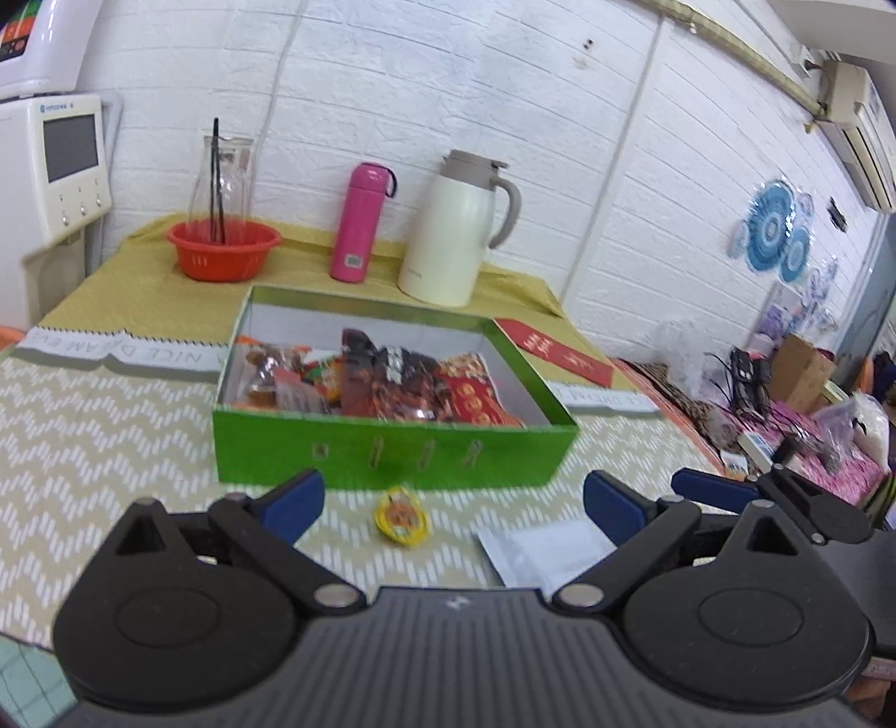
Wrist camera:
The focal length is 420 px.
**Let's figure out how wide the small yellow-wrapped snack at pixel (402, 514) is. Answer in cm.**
I'd estimate 4.1 cm.

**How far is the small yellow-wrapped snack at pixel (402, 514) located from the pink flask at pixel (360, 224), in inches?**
Looks like 19.7 in.

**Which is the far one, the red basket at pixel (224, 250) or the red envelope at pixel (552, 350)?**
The red envelope, it's more distant.

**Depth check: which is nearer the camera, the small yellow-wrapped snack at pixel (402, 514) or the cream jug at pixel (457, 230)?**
Should be the small yellow-wrapped snack.

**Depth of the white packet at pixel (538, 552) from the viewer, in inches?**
10.4 in.

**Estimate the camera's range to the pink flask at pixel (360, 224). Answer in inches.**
It's about 24.6 in away.

